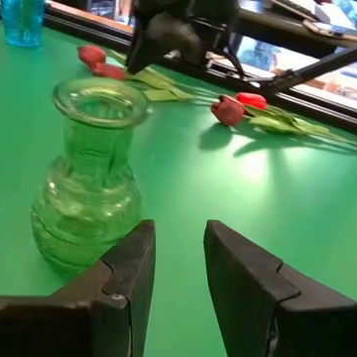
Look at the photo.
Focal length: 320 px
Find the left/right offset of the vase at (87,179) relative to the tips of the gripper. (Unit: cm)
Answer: left 4.1 cm
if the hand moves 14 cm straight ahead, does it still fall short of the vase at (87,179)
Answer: no
